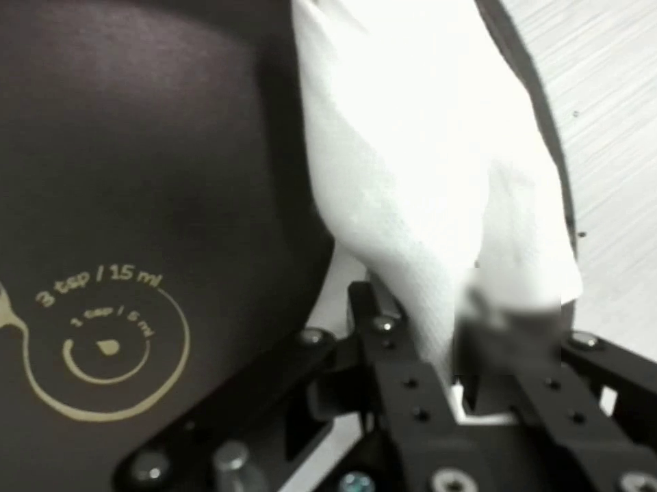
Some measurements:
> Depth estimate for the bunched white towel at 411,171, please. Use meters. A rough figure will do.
0.14 m
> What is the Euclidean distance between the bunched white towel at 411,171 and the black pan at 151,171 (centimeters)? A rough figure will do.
9 cm
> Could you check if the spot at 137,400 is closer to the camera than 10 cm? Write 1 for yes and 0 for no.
0
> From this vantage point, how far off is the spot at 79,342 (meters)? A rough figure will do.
0.18 m
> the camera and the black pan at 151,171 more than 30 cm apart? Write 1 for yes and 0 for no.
0
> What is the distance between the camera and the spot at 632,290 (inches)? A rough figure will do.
10 in
